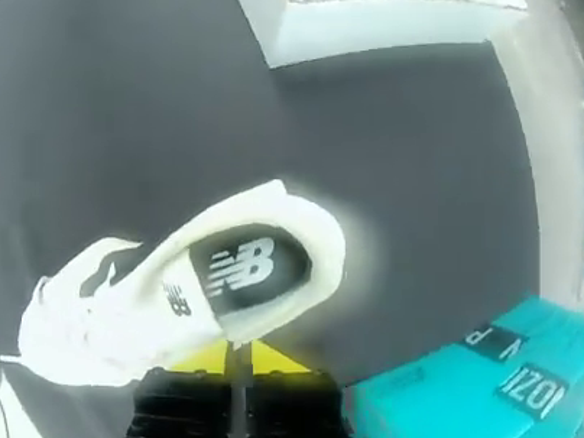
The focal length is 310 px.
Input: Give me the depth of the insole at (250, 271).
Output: approximately 8.1 in
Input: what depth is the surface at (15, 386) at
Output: approximately 8.2 in
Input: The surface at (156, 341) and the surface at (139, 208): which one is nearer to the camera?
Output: the surface at (156, 341)
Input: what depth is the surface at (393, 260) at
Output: approximately 10.7 in
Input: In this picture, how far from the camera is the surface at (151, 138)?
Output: approximately 9.0 in
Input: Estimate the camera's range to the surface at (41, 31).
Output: approximately 7.7 in
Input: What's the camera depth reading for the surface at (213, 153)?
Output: approximately 9.4 in
